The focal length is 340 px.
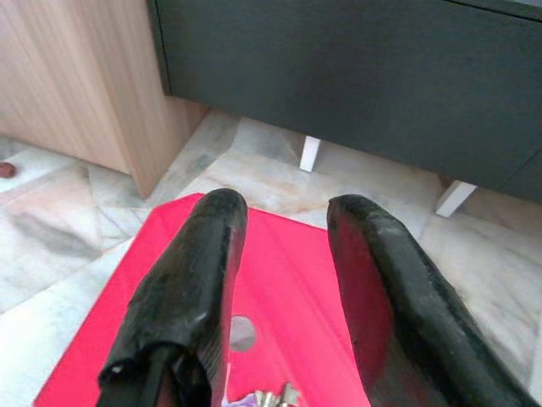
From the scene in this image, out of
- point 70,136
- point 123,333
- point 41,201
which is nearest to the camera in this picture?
point 123,333

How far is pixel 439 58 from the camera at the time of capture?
554 millimetres

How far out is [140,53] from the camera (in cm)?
66.9

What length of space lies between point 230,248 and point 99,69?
63.0cm

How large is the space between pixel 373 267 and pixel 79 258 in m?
0.85

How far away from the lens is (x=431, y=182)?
1.01 metres

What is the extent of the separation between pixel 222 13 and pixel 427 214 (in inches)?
28.24

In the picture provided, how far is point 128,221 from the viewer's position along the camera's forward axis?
836 millimetres

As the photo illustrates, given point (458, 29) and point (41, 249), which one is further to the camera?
point (41, 249)

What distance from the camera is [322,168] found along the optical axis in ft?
3.26

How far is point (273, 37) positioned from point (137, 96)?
30.3 centimetres

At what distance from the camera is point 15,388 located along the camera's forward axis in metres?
0.62

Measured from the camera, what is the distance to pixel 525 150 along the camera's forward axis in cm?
63.5

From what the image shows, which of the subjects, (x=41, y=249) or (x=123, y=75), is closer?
(x=123, y=75)

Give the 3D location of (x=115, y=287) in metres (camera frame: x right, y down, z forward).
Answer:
(-0.134, 0.075, 0.296)

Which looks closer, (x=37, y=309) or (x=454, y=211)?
(x=37, y=309)

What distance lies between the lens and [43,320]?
0.69 meters

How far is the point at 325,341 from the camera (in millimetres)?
276

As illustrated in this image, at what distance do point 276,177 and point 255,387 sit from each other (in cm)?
73.2

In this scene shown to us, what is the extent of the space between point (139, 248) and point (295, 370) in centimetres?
17.6

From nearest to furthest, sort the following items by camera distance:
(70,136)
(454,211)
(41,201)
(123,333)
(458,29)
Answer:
(123,333)
(458,29)
(70,136)
(41,201)
(454,211)

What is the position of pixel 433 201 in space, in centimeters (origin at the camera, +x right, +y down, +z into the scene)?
(46.5, 0.3, 96.6)

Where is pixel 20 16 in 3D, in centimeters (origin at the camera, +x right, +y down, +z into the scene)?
(-39.4, -29.2, 54.2)
